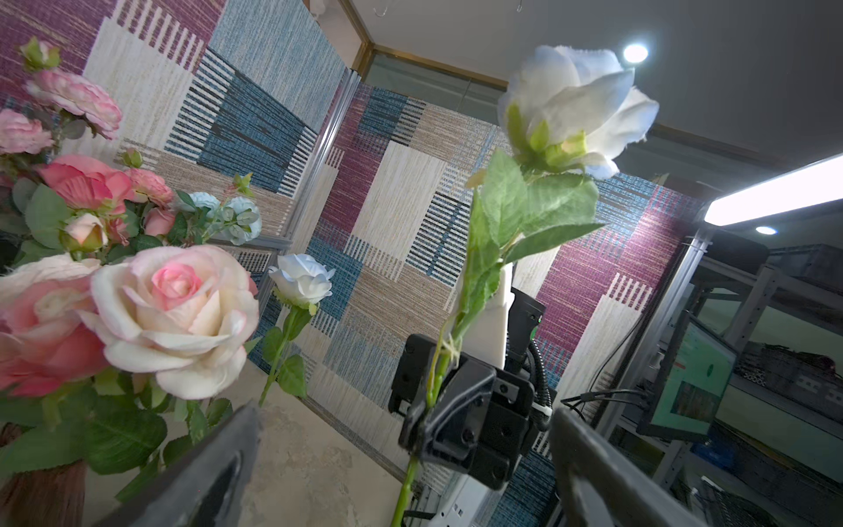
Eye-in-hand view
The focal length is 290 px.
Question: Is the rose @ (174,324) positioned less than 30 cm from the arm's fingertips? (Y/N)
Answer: Y

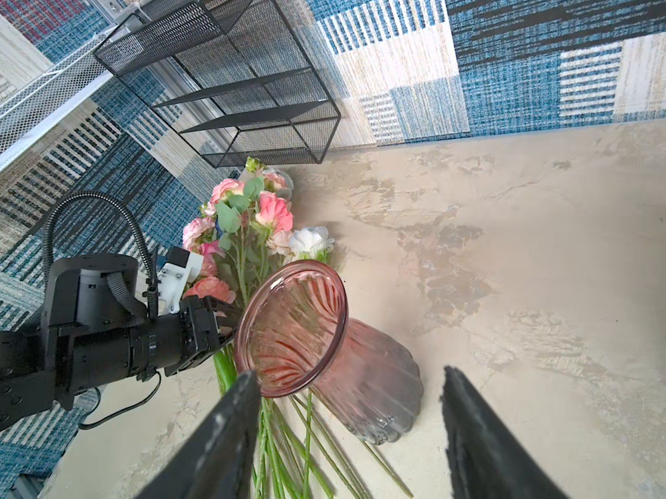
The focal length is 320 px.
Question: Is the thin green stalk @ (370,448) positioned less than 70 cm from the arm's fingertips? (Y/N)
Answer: Y

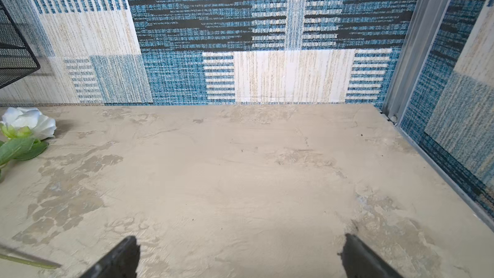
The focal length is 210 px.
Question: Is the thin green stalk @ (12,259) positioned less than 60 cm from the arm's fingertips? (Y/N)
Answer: Y

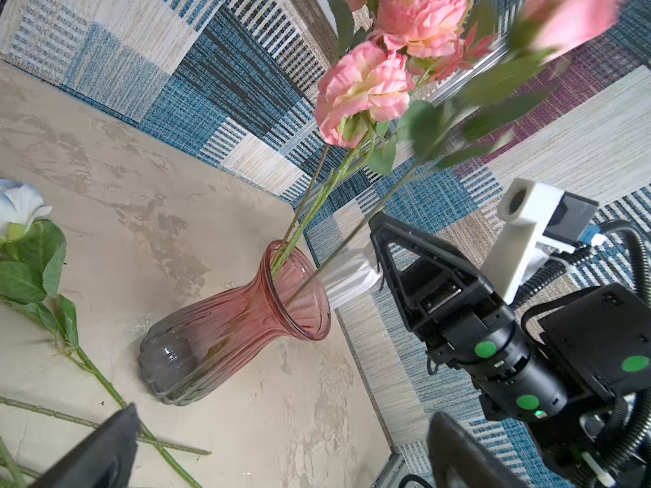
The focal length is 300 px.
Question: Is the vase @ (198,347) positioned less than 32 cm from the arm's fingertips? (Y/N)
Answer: Y

